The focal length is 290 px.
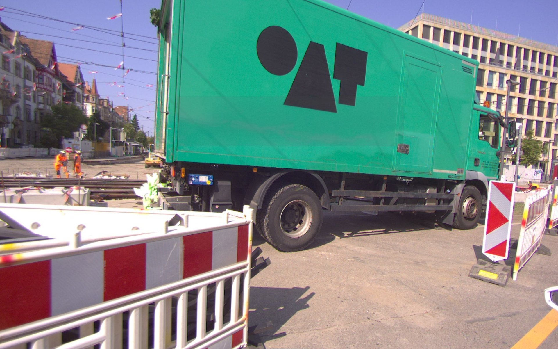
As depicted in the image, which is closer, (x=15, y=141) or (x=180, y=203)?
(x=180, y=203)

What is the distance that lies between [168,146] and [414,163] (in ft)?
14.9

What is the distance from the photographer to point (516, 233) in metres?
4.12

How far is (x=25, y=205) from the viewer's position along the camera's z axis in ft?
20.1

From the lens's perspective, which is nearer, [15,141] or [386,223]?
[386,223]

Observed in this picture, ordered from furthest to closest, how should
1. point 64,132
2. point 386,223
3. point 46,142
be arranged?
1. point 64,132
2. point 46,142
3. point 386,223

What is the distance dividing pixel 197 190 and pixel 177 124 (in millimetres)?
897

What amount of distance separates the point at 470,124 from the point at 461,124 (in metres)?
0.62

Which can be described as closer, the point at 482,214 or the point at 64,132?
the point at 482,214

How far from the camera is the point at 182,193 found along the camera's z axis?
12.7 feet

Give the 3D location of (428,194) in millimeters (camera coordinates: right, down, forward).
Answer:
(3108, 362, 6036)

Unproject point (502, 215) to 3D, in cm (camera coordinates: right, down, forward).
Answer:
(314, 53, 406)

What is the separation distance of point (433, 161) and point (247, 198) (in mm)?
4216

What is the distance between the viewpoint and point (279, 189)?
171 inches

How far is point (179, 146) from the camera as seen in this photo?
362 cm

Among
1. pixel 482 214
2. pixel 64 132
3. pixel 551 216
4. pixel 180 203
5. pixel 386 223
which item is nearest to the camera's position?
pixel 180 203

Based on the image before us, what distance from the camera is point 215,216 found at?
237 inches

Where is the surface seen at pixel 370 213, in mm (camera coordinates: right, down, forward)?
(2220, 891, 7136)

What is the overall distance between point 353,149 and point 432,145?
6.94 feet

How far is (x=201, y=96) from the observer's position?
12.1 feet

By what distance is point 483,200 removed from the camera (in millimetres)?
4285

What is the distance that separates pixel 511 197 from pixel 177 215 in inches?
231

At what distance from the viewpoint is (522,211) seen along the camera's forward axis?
408 centimetres
